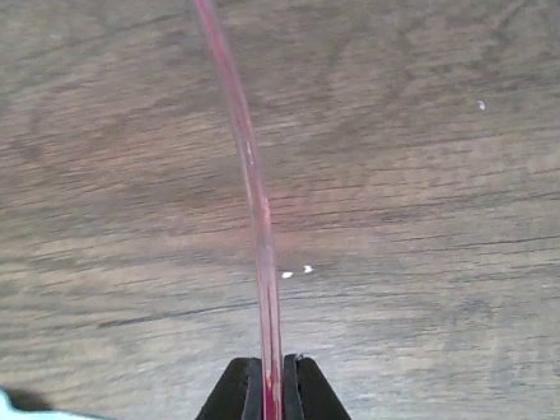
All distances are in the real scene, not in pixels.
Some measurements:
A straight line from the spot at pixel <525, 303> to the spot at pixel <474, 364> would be 2.8 centimetres long.
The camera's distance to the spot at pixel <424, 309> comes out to 17.8 centimetres.
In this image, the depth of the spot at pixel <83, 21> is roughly 18.8 centimetres.
